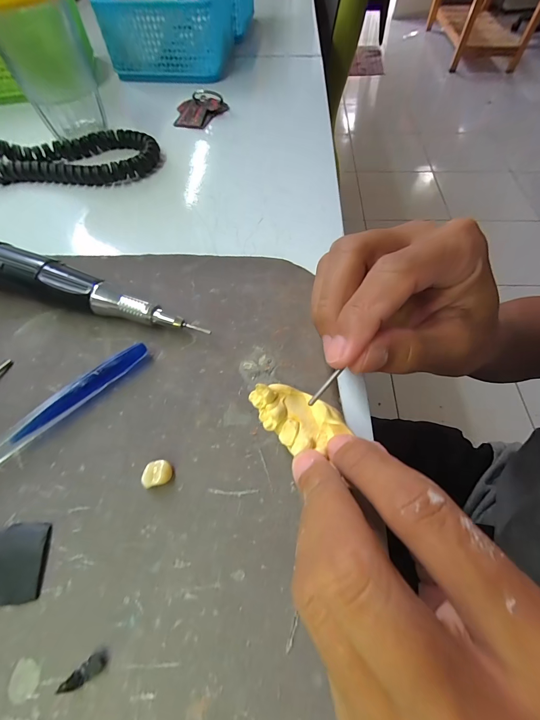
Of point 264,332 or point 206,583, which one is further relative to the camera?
point 264,332

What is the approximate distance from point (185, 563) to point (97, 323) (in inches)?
5.49

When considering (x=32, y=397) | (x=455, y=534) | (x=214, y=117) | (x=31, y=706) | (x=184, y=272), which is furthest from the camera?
(x=214, y=117)

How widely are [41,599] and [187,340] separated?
0.13 metres

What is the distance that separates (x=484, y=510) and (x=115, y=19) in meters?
0.65

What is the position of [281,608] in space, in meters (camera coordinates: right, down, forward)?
(0.004, 0.094, 0.116)

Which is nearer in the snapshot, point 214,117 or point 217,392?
point 217,392

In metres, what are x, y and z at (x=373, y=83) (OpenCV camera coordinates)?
(0.726, -1.949, 2.158)

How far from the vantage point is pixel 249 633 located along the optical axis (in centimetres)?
11.3

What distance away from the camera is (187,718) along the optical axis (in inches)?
4.02

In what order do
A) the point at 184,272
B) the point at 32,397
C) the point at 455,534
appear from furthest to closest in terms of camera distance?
the point at 184,272, the point at 32,397, the point at 455,534

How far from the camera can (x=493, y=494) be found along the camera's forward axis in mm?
341

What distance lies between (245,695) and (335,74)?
1.17 m

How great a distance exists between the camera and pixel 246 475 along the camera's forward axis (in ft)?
0.46

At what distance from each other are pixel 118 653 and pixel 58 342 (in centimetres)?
15.1

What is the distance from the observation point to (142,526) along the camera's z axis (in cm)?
13.1

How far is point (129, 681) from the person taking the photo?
106 mm

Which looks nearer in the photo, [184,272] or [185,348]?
[185,348]

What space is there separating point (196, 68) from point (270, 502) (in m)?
0.45

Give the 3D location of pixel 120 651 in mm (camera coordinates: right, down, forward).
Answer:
(-54, 106, 111)

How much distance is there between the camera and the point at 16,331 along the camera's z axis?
0.18 m

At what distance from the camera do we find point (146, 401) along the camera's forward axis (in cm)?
15.9

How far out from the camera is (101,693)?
4.12 inches
